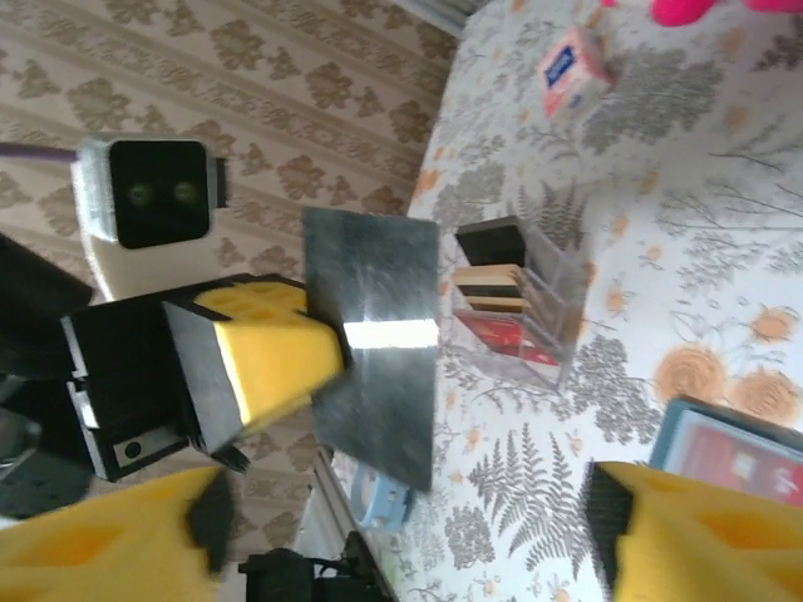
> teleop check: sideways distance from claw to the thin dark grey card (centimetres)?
Lining my fingers up with the thin dark grey card takes a sideways move of 1.1cm left.
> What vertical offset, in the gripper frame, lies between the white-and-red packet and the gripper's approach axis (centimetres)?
On the wrist cam picture, the white-and-red packet is away from where the fingers aim, vertically, by 7.5cm up.
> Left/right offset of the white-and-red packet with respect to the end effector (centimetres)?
The left-right offset of the white-and-red packet with respect to the end effector is 14.2cm right.
